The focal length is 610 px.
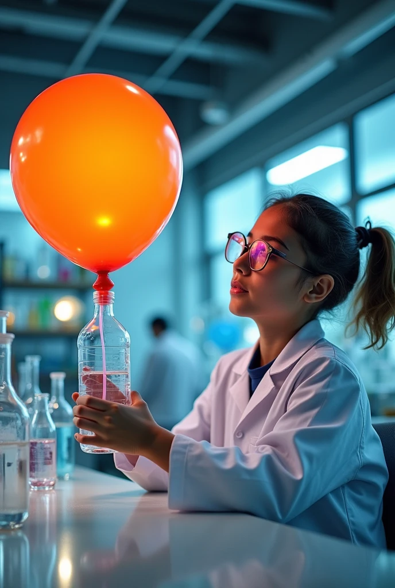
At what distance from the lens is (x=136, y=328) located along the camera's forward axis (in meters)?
6.94

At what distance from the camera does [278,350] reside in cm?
150

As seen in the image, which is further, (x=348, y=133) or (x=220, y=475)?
(x=348, y=133)

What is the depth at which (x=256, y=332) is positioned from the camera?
5898 mm

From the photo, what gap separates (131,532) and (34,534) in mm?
146

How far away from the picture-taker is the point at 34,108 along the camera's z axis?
1.18 meters

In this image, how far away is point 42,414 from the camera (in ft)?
4.87

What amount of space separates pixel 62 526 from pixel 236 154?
572 cm

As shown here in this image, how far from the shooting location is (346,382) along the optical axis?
3.89 feet

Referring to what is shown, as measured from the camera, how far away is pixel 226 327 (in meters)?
5.67

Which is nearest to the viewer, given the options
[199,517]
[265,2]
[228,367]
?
[199,517]

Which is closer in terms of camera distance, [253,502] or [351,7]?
[253,502]

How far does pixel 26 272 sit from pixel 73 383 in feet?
3.85

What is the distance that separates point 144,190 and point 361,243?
0.64 meters

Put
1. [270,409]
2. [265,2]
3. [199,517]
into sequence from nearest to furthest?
1. [199,517]
2. [270,409]
3. [265,2]

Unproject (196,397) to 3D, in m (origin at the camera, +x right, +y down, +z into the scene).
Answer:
(-0.01, 0.93, 5.57)

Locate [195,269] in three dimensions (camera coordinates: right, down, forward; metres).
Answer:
(-0.02, -0.29, 7.17)

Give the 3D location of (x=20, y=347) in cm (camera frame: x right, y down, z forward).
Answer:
(-173, 52, 601)

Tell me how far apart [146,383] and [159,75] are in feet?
9.46

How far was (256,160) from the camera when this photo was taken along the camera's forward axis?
19.6 feet

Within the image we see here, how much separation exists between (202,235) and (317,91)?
8.14ft

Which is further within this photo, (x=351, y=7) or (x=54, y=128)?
(x=351, y=7)

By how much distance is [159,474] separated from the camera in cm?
131
